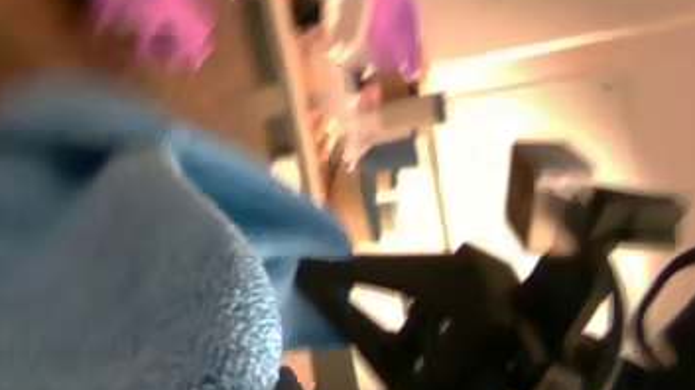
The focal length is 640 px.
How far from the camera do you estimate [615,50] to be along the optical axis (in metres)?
3.015

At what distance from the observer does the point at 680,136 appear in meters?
3.128

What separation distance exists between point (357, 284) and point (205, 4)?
0.556m

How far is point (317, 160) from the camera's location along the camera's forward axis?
1.274 metres

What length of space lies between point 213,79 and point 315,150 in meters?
0.555

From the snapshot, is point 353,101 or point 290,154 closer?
point 290,154

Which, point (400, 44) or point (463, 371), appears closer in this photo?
point (463, 371)

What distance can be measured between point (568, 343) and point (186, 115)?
1.459ft

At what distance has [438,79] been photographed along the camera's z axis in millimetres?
3096

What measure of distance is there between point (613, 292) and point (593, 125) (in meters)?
3.047

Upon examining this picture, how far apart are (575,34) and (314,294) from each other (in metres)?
2.994

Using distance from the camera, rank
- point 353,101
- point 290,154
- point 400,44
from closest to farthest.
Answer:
point 290,154
point 353,101
point 400,44

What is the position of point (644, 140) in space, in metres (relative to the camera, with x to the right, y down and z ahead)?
(1.323, -0.250, 3.142)

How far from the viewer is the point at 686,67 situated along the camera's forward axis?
9.933 ft

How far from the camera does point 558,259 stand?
0.907ft

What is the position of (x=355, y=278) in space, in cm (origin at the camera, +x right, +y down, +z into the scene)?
(0.2, 3.6, 28.2)

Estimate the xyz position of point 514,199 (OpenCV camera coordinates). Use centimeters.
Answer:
(7.2, 0.2, 29.9)

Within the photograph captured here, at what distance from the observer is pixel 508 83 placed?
121.46 inches

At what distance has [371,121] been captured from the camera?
1771mm

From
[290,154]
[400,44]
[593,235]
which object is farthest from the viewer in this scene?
[400,44]

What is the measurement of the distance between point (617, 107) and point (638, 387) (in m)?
3.042

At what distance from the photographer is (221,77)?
756 millimetres
